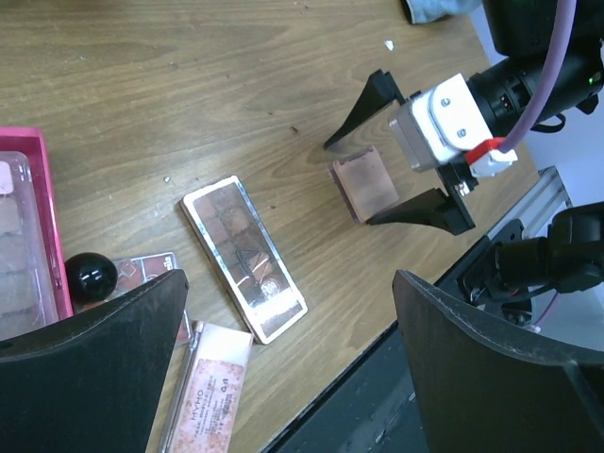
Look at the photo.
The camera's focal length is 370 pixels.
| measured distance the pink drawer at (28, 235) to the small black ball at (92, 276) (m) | 0.040 |
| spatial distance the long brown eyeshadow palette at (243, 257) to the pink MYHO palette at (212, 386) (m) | 0.096 |
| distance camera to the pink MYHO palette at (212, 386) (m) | 0.257 |
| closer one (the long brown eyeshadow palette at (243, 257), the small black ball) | small black ball |
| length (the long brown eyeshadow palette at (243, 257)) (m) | 0.131 |
